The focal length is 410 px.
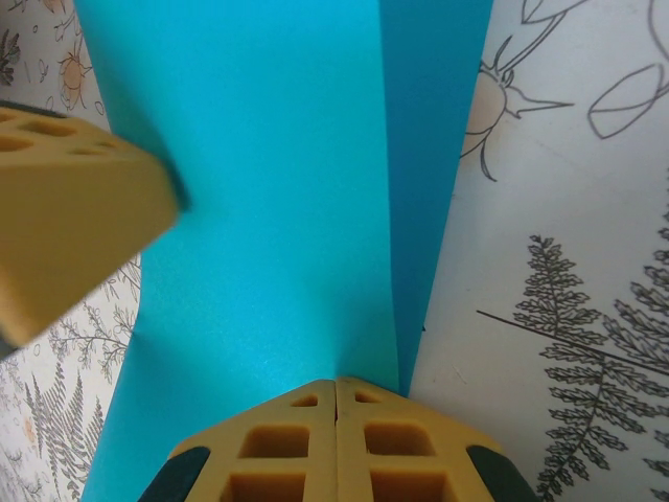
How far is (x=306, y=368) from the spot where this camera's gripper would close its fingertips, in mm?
10

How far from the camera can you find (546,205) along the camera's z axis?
63 mm

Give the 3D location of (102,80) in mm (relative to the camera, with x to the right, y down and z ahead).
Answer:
(-67, -49, 117)

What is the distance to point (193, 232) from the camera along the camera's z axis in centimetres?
11.1

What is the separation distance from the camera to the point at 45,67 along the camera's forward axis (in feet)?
0.51

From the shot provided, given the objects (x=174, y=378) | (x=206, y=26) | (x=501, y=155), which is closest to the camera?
(x=501, y=155)

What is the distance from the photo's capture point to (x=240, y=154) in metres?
0.09

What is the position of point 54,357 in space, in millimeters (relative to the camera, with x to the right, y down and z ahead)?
(-140, 53, 204)

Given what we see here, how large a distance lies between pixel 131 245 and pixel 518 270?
0.248 feet

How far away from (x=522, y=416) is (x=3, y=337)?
0.09 meters

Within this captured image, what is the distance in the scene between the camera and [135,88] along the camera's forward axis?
0.11 meters

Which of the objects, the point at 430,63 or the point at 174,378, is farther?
the point at 174,378

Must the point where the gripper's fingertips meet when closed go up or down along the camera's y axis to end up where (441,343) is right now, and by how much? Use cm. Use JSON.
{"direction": "up", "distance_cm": 1.7}

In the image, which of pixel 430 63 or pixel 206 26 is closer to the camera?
pixel 430 63

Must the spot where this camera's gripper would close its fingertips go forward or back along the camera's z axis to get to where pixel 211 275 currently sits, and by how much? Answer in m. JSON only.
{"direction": "forward", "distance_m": 0.017}

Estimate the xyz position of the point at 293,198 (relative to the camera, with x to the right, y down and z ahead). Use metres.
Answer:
(-0.009, -0.011, 0.087)

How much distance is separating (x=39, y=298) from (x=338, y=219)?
5.7 cm

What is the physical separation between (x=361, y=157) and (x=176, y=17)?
5.6 centimetres

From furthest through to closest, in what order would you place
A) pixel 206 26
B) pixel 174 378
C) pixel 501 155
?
pixel 174 378 → pixel 206 26 → pixel 501 155

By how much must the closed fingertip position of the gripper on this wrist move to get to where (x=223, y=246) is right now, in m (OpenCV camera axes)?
(-0.029, -0.035, 0.011)

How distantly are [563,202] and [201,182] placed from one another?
80 mm

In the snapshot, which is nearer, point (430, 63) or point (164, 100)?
point (430, 63)

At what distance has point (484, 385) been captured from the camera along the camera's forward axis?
74 mm

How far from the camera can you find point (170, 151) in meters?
0.11

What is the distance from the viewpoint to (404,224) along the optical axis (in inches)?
2.94

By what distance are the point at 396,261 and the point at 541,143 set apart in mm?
31

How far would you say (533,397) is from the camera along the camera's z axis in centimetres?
6.9
